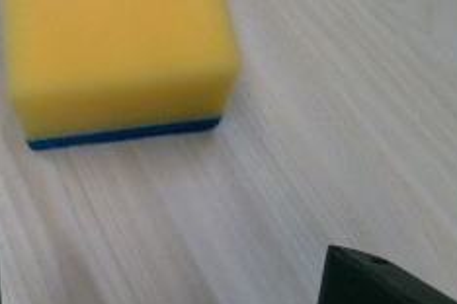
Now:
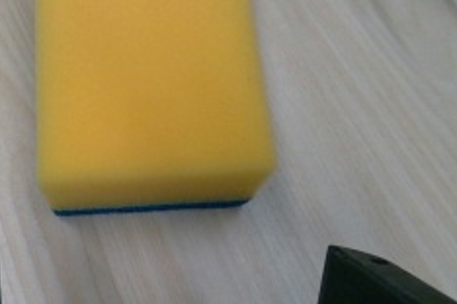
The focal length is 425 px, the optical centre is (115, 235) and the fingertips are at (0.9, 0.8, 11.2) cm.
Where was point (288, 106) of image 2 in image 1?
[251, 34]
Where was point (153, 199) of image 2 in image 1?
[125, 121]
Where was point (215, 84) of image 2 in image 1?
out of view
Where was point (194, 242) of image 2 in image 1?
[174, 174]
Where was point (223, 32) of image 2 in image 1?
out of view
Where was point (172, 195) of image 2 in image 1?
[144, 115]
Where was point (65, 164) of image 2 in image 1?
[34, 74]
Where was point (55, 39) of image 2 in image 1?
out of view
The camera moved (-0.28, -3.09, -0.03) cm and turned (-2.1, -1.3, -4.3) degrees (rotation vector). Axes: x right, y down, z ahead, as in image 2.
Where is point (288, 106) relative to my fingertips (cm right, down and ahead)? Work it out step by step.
In image 1: (251, 34)
Lens distortion: small
Without the rotation = (251, 34) rotated by (2.1, 1.3, 4.3) degrees = (280, 24)
Shift in y = 24 - 106 = -82 px
Pixels from centre = 24 - 235 = -211 px
Depth = (focal length * move down - pixels from centre * move ahead) / shift = (425 * (-3.09) - (-211) * (-0.03)) / (-82) = (-1313.25 - 6.33) / (-82) = -1319.58 / (-82) = 16.1 cm
Right of the camera = (x - centre x) * depth / focal length = (288 - 115) * 16.1 / 425 = 6.6 cm
Down from the camera = (y - centre y) * depth / focal length = (106 - 235) * 16.1 / 425 = -4.9 cm
From the fingertips = (right, down, depth) - fingertips = (6.6, -4.9, 16.1) - (0.9, 0.8, 11.2) = (5.7, -5.7, 4.9) cm
If I closed now, would that point be between the fingertips? no
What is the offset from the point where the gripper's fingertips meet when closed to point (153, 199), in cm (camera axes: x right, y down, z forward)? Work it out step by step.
In image 1: (125, 121)
Lens distortion: small
Without the rotation = (125, 121) rotated by (2.1, 1.3, 4.3) degrees = (144, 105)
Shift in y = 105 - 199 = -94 px
Pixels from centre = 105 - 235 = -130 px
Depth = (focal length * move down - pixels from centre * move ahead) / shift = (425 * (-3.09) - (-130) * (-0.03)) / (-94) = (-1313.25 - 3.9) / (-94) = -1317.15 / (-94) = 14.0 cm
Right of the camera = (x - centre x) * depth / focal length = (153 - 115) * 14.0 / 425 = 1.3 cm
Down from the camera = (y - centre y) * depth / focal length = (199 - 235) * 14.0 / 425 = -1.2 cm
From the fingertips = (right, down, depth) - fingertips = (1.3, -1.2, 14.0) - (0.9, 0.8, 11.2) = (0.4, -2.0, 2.8) cm
If I closed now, would that point be between the fingertips? no
